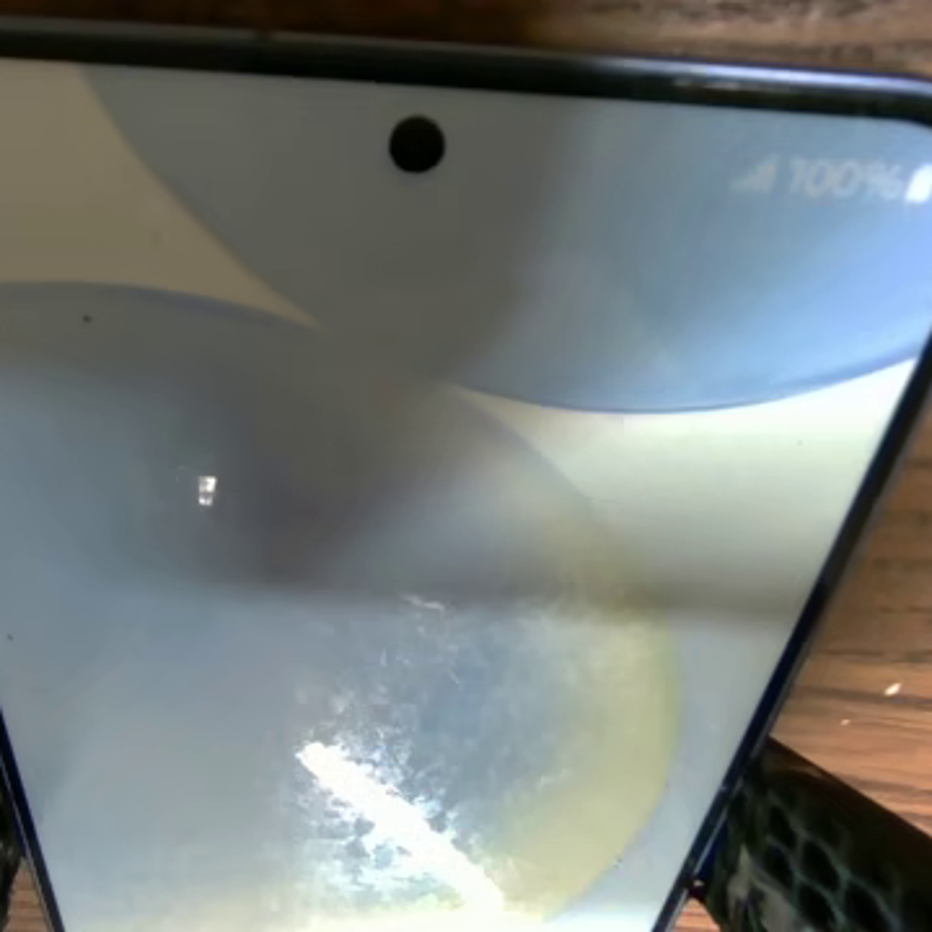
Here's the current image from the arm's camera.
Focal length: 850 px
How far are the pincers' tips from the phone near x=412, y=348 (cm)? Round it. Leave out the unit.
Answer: 6
